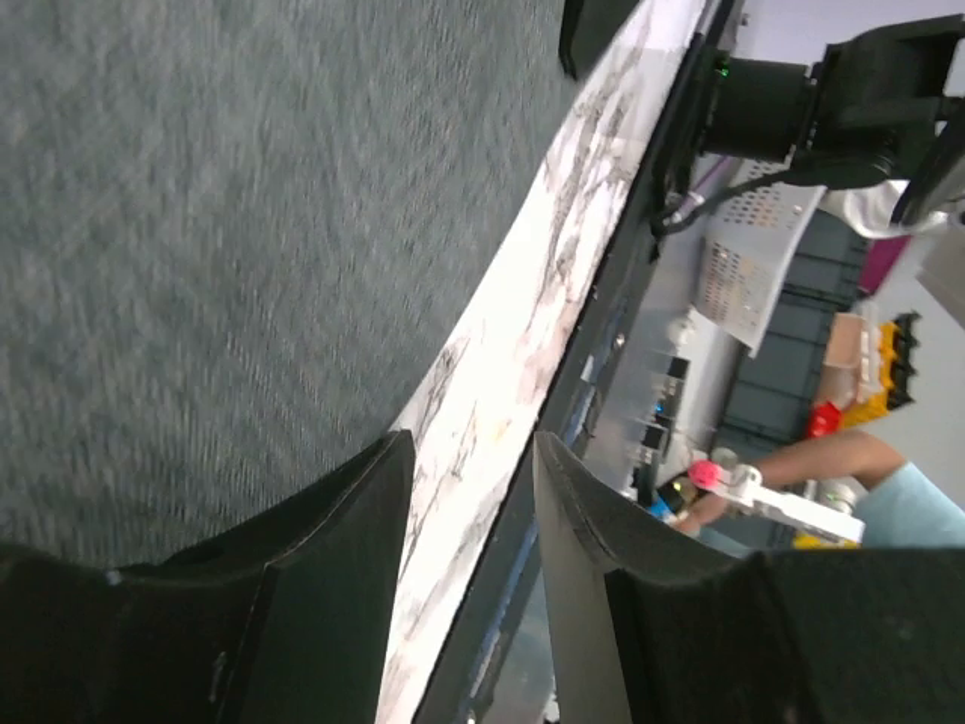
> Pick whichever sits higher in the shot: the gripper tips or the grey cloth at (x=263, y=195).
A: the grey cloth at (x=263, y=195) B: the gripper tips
A: the grey cloth at (x=263, y=195)
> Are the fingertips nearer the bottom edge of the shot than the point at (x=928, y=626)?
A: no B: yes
A: no
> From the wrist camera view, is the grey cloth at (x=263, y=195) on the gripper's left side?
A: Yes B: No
A: Yes
